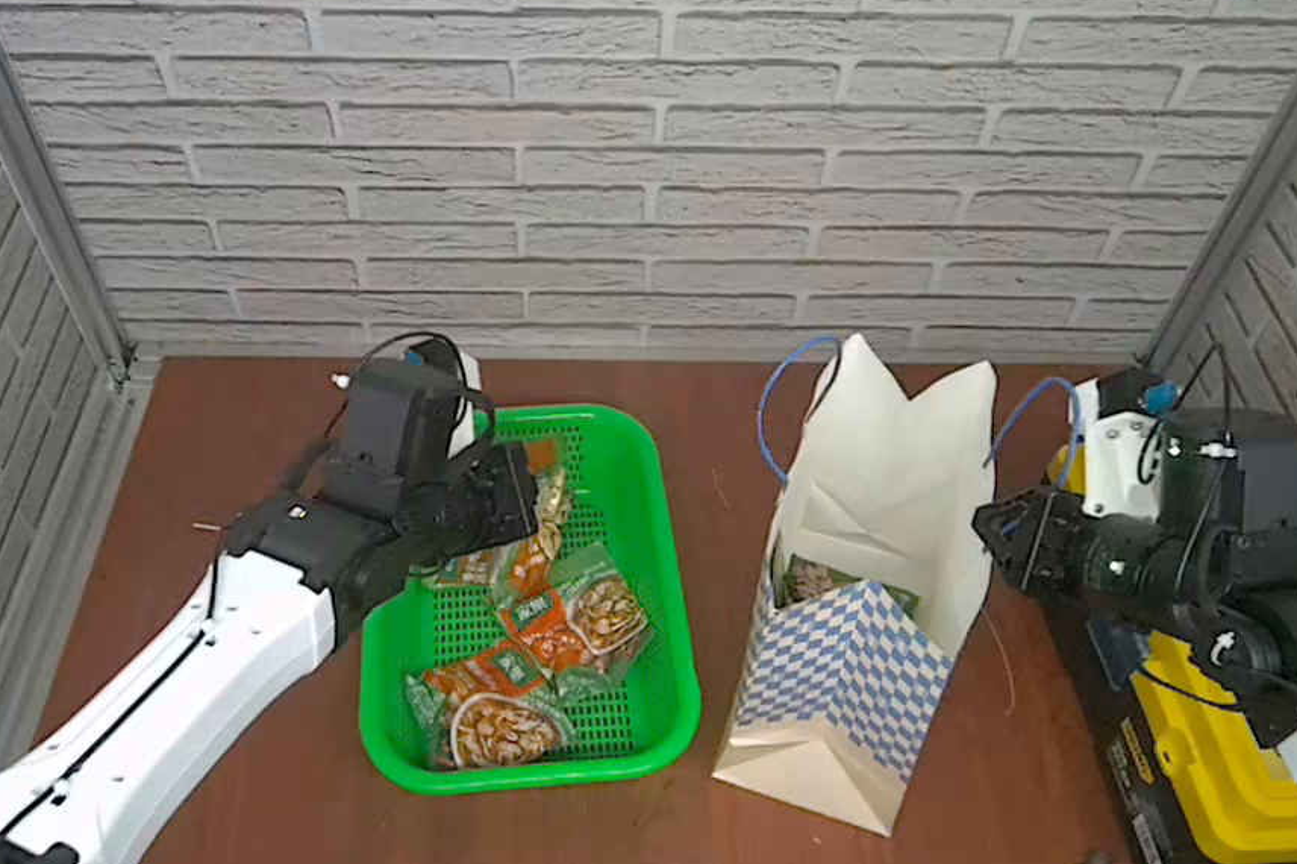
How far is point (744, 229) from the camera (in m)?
1.138
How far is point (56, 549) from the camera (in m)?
1.116
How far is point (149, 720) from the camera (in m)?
0.481
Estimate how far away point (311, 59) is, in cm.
99.5
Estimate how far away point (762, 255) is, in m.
1.163
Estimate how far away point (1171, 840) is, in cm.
81.4
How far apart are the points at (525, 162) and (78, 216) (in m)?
0.459
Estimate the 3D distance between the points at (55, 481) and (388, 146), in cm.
50.1
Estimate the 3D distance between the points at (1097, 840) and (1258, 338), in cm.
54.6
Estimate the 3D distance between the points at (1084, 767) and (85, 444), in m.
1.042
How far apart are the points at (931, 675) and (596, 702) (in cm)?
33.7
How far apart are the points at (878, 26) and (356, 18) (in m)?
0.460
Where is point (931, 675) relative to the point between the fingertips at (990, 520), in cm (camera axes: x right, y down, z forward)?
-5.4, 9.8, -4.4
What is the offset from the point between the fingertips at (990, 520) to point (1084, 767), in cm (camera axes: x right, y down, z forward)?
14.5, 21.8, 17.6
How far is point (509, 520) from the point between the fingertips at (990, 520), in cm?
32.9
